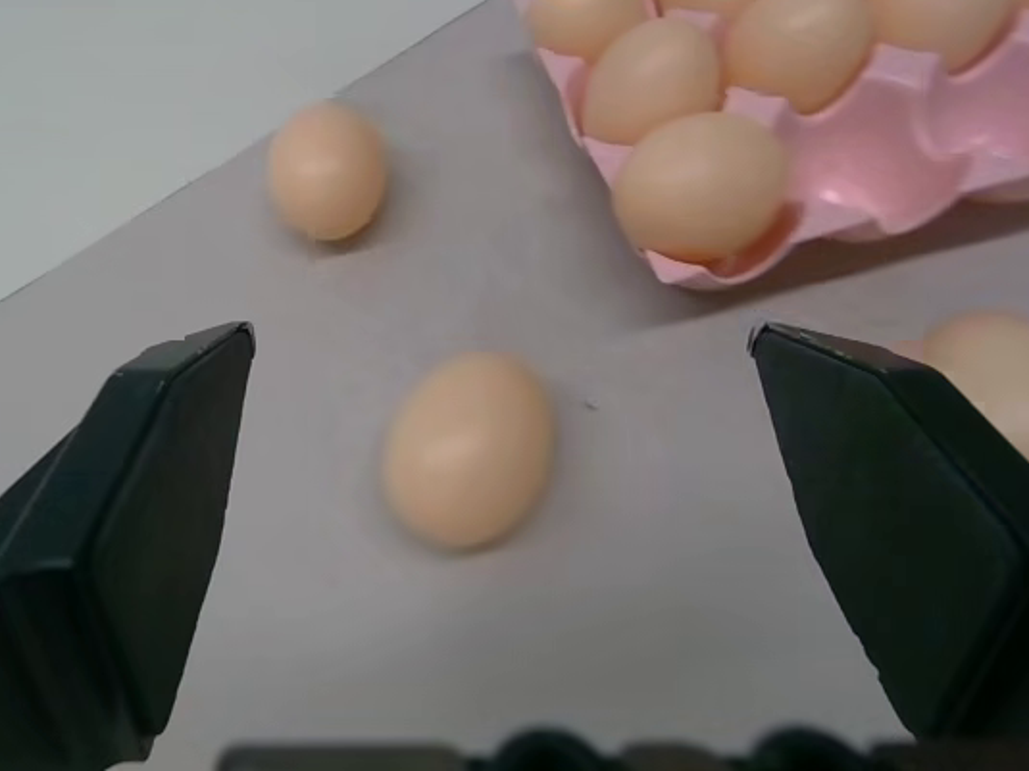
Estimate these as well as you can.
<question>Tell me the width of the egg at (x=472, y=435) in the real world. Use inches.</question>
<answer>1.6 in</answer>
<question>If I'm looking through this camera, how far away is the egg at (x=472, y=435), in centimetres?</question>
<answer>16.9 cm</answer>
